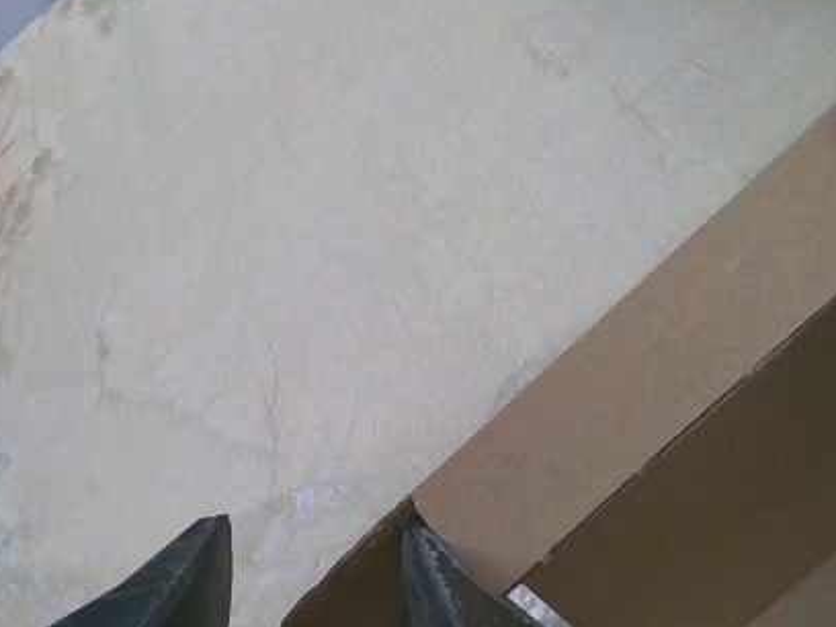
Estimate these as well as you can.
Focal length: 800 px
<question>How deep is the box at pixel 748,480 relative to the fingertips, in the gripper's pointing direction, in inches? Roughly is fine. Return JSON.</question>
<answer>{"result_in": 1}</answer>
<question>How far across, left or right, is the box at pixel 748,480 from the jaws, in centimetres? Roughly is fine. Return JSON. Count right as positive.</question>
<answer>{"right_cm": 9}</answer>
